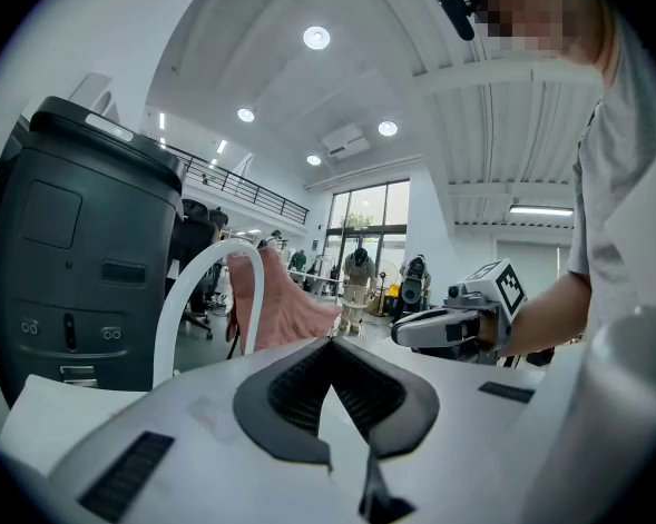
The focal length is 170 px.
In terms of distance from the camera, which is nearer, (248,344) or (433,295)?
(248,344)

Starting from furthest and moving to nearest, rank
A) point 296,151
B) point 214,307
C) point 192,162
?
point 296,151, point 192,162, point 214,307

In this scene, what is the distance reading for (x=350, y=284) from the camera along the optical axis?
2.502m

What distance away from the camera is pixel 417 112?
1108mm

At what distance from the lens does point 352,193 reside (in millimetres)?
6218

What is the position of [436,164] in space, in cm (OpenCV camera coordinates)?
(136.9, -122.5, 172.2)

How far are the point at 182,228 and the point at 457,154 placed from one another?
3.043 meters

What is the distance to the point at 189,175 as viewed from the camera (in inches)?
150.98

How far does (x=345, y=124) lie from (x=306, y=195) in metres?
3.608

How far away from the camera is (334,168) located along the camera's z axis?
5.916 meters

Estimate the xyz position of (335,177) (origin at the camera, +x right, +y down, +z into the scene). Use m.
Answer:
(0.293, -3.112, 5.756)

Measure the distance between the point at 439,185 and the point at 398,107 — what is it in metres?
2.837

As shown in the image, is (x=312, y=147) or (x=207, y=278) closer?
(x=207, y=278)

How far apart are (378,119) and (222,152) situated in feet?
16.602

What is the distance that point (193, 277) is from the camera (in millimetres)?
107

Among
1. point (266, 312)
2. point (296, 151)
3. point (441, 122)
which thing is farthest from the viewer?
point (296, 151)

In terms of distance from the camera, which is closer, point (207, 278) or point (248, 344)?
point (248, 344)

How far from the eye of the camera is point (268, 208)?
576.8 centimetres

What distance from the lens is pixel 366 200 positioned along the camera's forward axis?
18.828 feet

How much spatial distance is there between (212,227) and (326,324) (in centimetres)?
115.3

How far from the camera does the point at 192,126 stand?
3.387 m

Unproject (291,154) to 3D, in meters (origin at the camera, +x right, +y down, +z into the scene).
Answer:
(-1.413, -4.168, 5.704)

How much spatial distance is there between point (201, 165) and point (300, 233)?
4319 mm
